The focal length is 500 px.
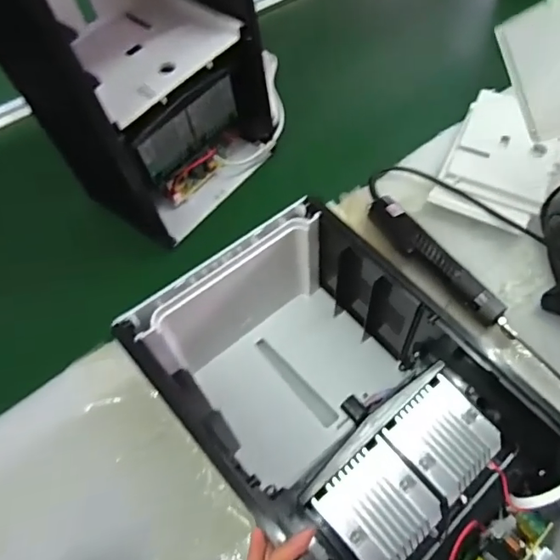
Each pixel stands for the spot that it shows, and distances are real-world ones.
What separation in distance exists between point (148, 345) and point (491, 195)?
0.439 m

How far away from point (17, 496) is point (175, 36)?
19.22 inches

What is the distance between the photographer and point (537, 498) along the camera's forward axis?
0.340 m

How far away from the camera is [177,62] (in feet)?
1.766

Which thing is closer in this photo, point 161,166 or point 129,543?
point 129,543

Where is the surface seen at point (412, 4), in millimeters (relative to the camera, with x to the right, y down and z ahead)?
(265, -543, 946)

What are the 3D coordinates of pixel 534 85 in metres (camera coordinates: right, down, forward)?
(0.264, -0.202, 0.476)

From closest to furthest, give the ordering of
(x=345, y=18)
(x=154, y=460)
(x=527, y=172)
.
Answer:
(x=154, y=460) → (x=527, y=172) → (x=345, y=18)

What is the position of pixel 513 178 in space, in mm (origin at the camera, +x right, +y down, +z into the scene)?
(307, -134, 609)

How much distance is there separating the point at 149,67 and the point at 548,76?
1.336 ft

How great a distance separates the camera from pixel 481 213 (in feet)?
1.884

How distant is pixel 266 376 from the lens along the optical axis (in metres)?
0.531

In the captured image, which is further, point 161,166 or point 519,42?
point 161,166

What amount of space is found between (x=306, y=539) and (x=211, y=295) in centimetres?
22.1

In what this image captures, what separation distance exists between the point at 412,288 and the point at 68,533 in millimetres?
369

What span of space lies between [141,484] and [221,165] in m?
0.402

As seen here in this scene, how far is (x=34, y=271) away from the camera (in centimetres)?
146.1

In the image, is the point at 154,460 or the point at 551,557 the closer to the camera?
the point at 551,557

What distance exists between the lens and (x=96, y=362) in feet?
1.776

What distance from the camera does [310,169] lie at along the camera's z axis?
0.721 meters

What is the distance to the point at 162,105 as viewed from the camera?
51.7cm

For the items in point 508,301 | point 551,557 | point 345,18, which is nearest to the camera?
point 551,557

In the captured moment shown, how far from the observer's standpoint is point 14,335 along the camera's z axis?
1.442 m
